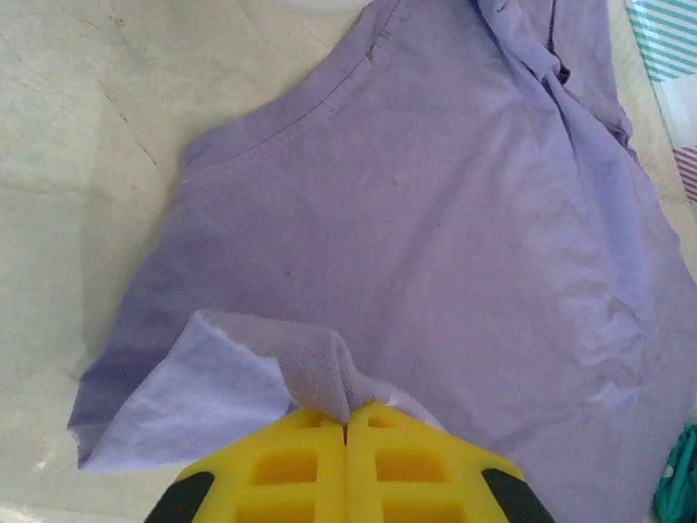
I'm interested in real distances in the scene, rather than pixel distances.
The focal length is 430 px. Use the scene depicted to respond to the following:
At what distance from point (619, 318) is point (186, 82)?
0.45 meters

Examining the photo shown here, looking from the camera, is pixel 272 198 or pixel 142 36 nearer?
pixel 142 36

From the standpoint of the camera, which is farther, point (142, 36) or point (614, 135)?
point (614, 135)

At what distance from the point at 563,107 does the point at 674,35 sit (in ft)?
0.48

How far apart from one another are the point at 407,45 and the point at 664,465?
60.2cm

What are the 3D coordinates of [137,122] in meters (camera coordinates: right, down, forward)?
(-0.090, -0.062, 0.187)

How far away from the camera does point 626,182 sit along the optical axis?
415mm

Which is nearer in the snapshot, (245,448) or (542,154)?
(245,448)

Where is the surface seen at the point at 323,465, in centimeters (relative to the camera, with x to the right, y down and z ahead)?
(-0.3, 3.1, 6.5)

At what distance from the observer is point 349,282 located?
25.5cm

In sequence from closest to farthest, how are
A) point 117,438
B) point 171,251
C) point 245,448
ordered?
point 245,448, point 117,438, point 171,251

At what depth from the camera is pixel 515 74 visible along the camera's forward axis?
1.031ft

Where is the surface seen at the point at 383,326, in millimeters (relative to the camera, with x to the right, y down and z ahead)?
(26, 40, 272)

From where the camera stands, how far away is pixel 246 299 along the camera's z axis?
0.22 metres

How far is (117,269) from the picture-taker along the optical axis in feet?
0.62

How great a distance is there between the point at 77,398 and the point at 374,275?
0.17 m

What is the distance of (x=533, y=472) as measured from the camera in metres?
0.38

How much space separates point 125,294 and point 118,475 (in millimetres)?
85

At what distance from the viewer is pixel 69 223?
177 mm

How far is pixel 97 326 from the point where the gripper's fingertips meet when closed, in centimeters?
14.4

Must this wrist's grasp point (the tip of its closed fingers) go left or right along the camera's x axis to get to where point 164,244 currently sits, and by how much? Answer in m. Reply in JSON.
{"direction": "left", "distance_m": 0.083}

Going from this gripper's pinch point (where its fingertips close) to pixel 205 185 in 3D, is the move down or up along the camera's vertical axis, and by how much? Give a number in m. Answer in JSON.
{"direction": "up", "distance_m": 0.072}

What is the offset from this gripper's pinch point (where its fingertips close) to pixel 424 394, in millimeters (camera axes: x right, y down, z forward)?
(56, 57, 205)

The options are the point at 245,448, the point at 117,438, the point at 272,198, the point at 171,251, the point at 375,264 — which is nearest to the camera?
the point at 245,448

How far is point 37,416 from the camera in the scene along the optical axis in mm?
178

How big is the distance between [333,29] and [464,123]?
0.11 m

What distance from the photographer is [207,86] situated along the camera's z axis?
0.20 metres
